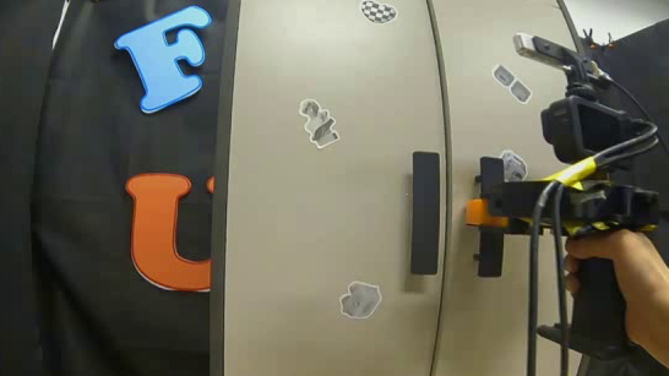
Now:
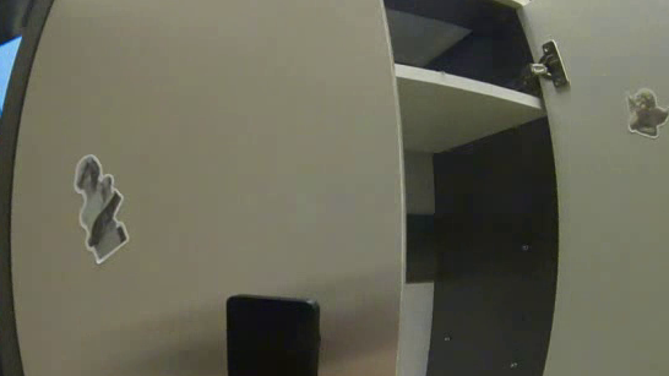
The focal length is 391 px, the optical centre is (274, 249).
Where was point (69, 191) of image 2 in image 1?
[299, 110]
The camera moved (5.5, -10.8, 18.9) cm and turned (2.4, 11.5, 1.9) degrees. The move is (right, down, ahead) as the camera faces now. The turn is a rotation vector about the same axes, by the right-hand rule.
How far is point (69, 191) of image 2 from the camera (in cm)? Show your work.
Same point in image 1: (299, 110)
Lens distortion: too large to triangulate
Estimated depth ≈ 18.8 cm
